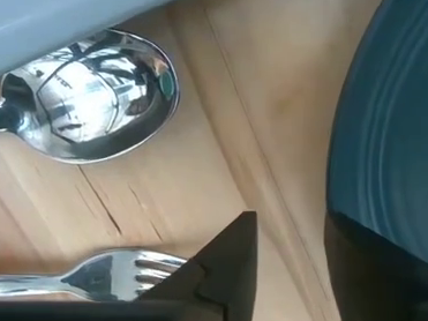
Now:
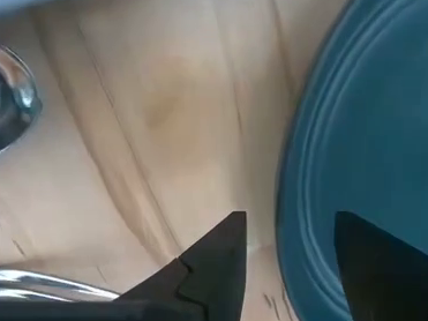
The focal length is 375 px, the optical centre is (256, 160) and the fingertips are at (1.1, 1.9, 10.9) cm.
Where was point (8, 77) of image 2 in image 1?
[154, 68]
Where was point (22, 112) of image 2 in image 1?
[166, 98]
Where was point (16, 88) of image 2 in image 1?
[160, 76]
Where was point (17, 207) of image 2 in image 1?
[156, 193]
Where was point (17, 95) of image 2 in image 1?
[162, 83]
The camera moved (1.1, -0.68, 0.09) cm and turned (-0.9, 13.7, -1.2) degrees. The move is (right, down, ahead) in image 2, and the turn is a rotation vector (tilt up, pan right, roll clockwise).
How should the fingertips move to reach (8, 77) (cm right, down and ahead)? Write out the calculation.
In image 1: (154, 68)
Lens distortion: small
Corrected for the turn = (154, 68) rotated by (0.9, -13.7, 1.2) degrees = (50, 49)
Parallax in x = 50 - 8 = 42 px
Pixels from centre = 50 - 256 = -206 px
Depth = (focal length × move right - pixels from centre × move ahead) / parallax = (375 × 1.1 - (-206) × 0.09) / 42 = (412.5 - (-18.54)) / 42 = 431.04 / 42 = 10.3 cm
Right of the camera = (x - centre x) × depth / focal length = (8 - 256) × 10.3 / 375 = -6.8 cm
Down from the camera = (y - centre y) × depth / focal length = (77 - 160) × 10.3 / 375 = -2.3 cm
Offset = (right, down, depth) - fingertips = (-6.8, -2.3, 10.3) - (1.1, 1.9, 10.9) = (-7.9, -4.2, -0.6) cm
Between the fingers? no
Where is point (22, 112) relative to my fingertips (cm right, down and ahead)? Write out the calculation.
In image 1: (166, 98)
Lens distortion: small
Corrected for the turn = (166, 98) rotated by (0.9, -13.7, 1.2) degrees = (64, 83)
Parallax in x = 64 - 22 = 42 px
Pixels from centre = 64 - 256 = -192 px
Depth = (focal length × move right - pixels from centre × move ahead) / parallax = (375 × 1.1 - (-192) × 0.09) / 42 = (412.5 - (-17.28)) / 42 = 429.78 / 42 = 10.2 cm
Right of the camera = (x - centre x) × depth / focal length = (22 - 256) × 10.2 / 375 = -6.4 cm
Down from the camera = (y - centre y) × depth / focal length = (112 - 160) × 10.2 / 375 = -1.3 cm
Offset = (right, down, depth) - fingertips = (-6.4, -1.3, 10.2) - (1.1, 1.9, 10.9) = (-7.5, -3.2, -0.7) cm
Between the fingers? no
